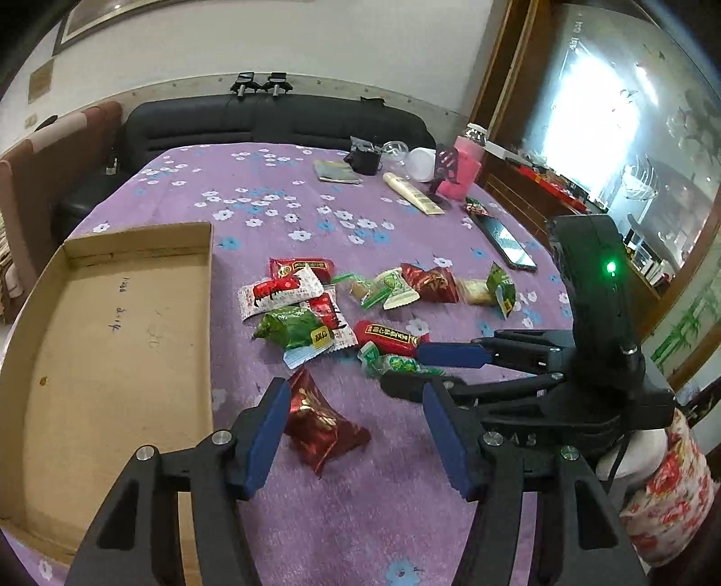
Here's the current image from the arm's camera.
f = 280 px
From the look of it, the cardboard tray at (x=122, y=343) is 0.16 metres from the camera.
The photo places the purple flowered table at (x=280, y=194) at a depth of 0.39 metres.
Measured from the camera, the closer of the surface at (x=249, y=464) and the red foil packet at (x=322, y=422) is the surface at (x=249, y=464).
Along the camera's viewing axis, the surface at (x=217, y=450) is 0.07 metres out.
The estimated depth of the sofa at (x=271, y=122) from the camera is 1.10 metres.
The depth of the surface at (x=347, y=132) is 1.24 metres.
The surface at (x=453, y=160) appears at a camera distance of 0.47 metres.
